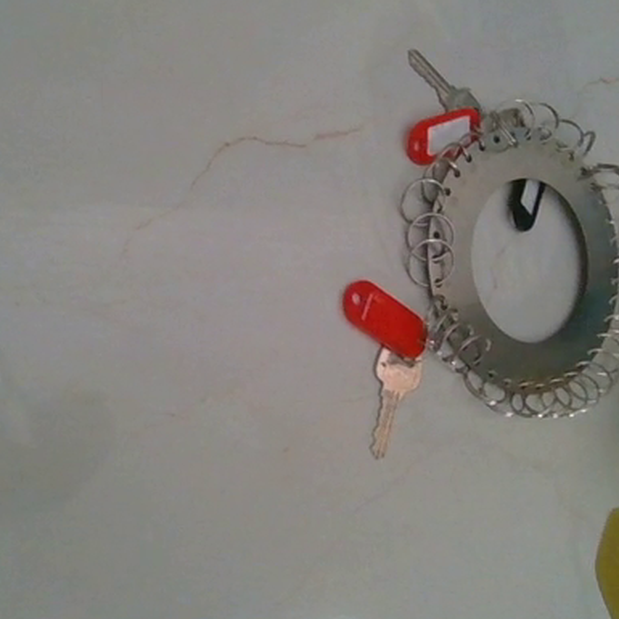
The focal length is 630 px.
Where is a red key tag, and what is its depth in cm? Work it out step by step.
Location: (373, 309)
Endpoints: (373, 337), (398, 301)
Span in pixels = sqrt((398 - 373)**2 + (337 - 301)**2) = 44 px
Real span ~ 2.1 cm
Depth = focal length * real span / span in pixels = 630 * 2.1 / 44 = 30.1 cm
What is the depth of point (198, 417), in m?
0.247
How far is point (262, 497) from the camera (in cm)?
25.7
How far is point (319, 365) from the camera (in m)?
0.273
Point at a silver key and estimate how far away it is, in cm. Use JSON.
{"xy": [455, 98], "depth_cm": 32.1}
